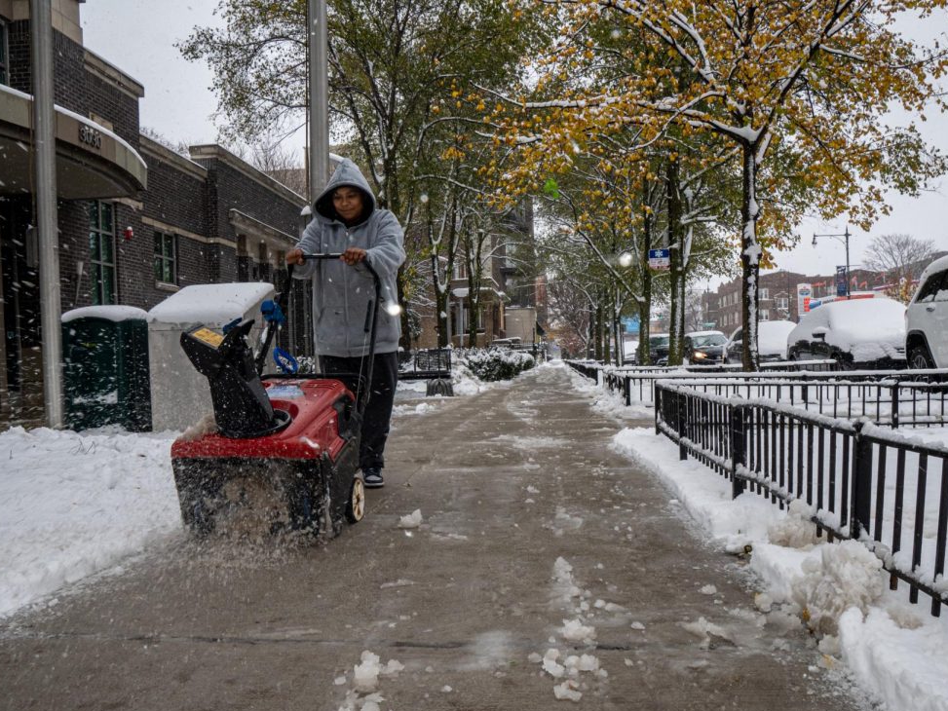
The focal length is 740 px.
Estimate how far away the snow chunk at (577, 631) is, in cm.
302.0
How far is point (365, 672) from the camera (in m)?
2.62
